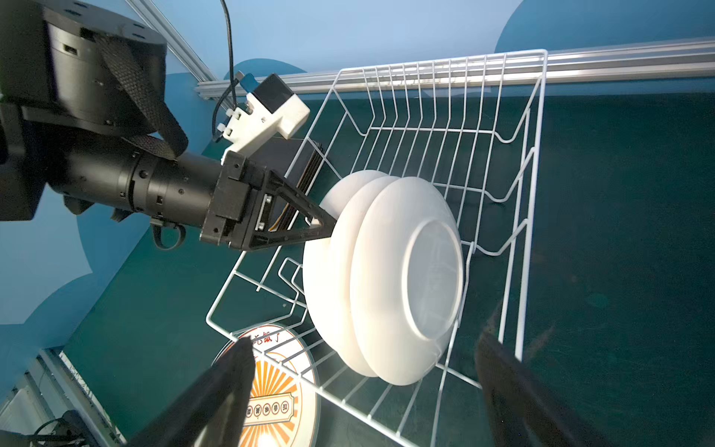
Prompt: Is point (x=207, y=187) nearer the camera than point (x=357, y=189) is?
Response: Yes.

Prompt: Point (x=420, y=380) is how far from point (x=207, y=187)?
Response: Approximately 0.307 m.

Prompt: Is point (x=358, y=291) at a shallower depth than point (x=420, y=380)?
Response: Yes.

Prompt: Is the camera closer to point (x=208, y=277) than to point (x=99, y=168)?
Response: No.

Prompt: How far does point (x=652, y=76) lie from the point of view of this shot?
Response: Approximately 0.319 m.

Prompt: How far is point (x=652, y=76) away from point (x=208, y=277)?
Response: Approximately 0.759 m.

